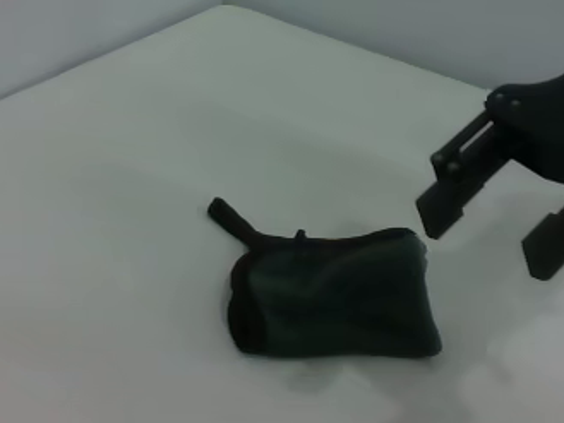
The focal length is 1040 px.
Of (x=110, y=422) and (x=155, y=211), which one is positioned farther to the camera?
(x=155, y=211)

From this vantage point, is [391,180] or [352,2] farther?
[352,2]

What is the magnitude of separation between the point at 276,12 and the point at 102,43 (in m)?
0.237

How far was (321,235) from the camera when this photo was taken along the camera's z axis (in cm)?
63.3

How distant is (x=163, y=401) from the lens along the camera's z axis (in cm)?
46.4

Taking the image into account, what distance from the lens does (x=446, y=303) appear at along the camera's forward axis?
59.6 cm

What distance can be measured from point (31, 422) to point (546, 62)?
2.068ft

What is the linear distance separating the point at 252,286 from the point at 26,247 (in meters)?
0.121

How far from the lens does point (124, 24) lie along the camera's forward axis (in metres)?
0.818

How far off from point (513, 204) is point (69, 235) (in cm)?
32.5

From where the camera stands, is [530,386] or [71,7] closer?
[530,386]

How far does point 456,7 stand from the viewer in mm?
926

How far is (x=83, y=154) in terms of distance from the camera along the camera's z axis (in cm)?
64.9

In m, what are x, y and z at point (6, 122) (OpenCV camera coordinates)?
(-0.176, -0.057, 0.663)

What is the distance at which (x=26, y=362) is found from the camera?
466 mm

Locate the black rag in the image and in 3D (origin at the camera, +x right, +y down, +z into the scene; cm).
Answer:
(335, 295), at (2.7, 4.3, 54.0)

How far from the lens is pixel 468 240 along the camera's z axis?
2.204ft

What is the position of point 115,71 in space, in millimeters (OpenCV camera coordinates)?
(-125, -106, 778)
